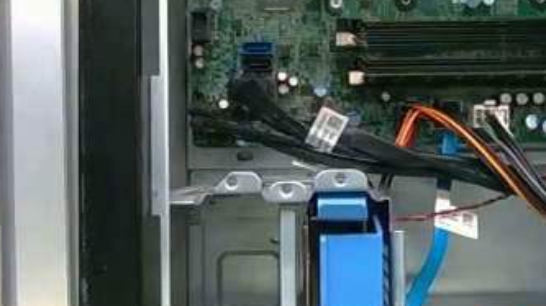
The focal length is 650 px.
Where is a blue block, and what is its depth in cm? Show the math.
Location: (351, 256)
Endpoints: (320, 273), (384, 273)
Size in pixels = 384 - 320 = 64 px
Physical size ~ 2.1 cm
Distance = focal length * physical size / size in pixels = 650 * 2.1 / 64 = 21.3 cm
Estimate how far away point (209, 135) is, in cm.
34.8
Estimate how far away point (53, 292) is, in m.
0.375
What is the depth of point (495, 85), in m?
0.353
